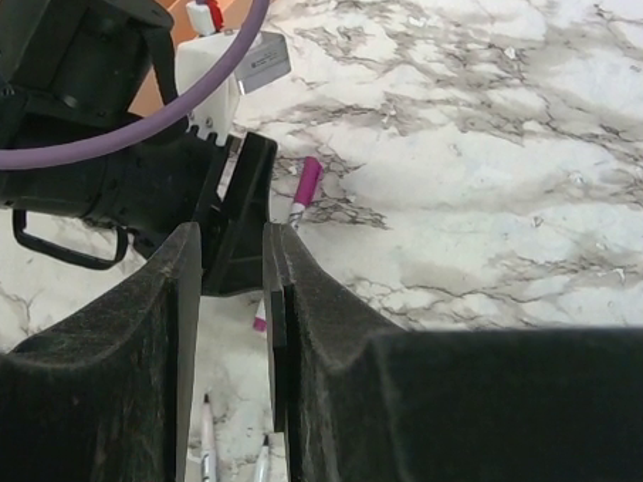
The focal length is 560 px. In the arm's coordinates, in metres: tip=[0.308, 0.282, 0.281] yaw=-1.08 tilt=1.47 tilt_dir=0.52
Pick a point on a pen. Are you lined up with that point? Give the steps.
Pen: pixel (263, 467)
Spot straight below the gripper: (350, 406)
Offset right in the picture ≈ -0.059 m
Offset up in the picture ≈ -0.033 m
Picture right, in the arm's axes = (cos(yaw), sin(yaw)) = (cos(-1.08), sin(-1.08)) = (0.471, -0.882)
Picture up, in the arm's axes = (-sin(yaw), cos(yaw)) = (0.882, 0.471)
Move = offset right * picture right + offset up * picture up = -0.059 * (0.471, -0.882) + (-0.033) * (0.882, 0.471) = (-0.057, 0.036) m
New position = tip + move = (0.308, 0.282) + (-0.057, 0.036) = (0.251, 0.318) m
Length of the move = sqrt((-0.057)^2 + 0.036^2) = 0.067 m
Lined up (within 0.02 m)? 0.067 >= 0.02, so no
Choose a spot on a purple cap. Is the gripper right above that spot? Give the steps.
Purple cap: pixel (310, 177)
Spot straight below the gripper: (350, 406)
Offset right in the picture ≈ -0.014 m
Offset up in the picture ≈ 0.167 m
Picture right, in the arm's axes = (cos(yaw), sin(yaw)) = (cos(-1.08), sin(-1.08)) = (0.471, -0.882)
Picture up, in the arm's axes = (-sin(yaw), cos(yaw)) = (0.882, 0.471)
Move = offset right * picture right + offset up * picture up = -0.014 * (0.471, -0.882) + 0.167 * (0.882, 0.471) = (0.141, 0.091) m
New position = tip + move = (0.308, 0.282) + (0.141, 0.091) = (0.449, 0.373) m
Length of the move = sqrt(0.141^2 + 0.091^2) = 0.168 m
Lined up (within 0.02 m)? 0.168 >= 0.02, so no
